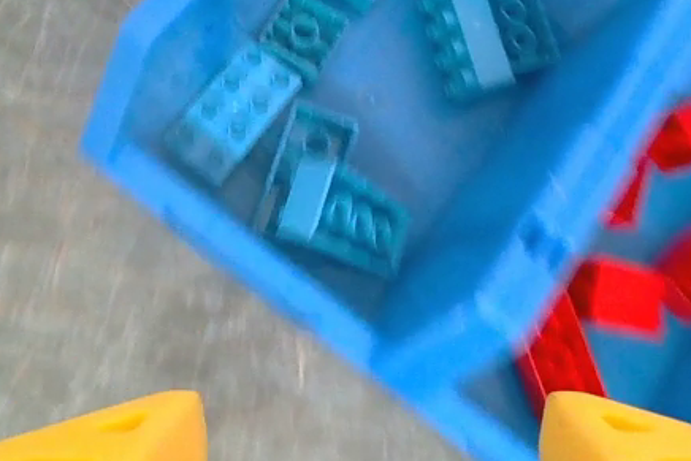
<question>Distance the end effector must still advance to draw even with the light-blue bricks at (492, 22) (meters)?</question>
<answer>~0.246 meters</answer>
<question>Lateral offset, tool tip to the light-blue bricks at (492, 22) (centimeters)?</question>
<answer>right 5.8 centimeters</answer>
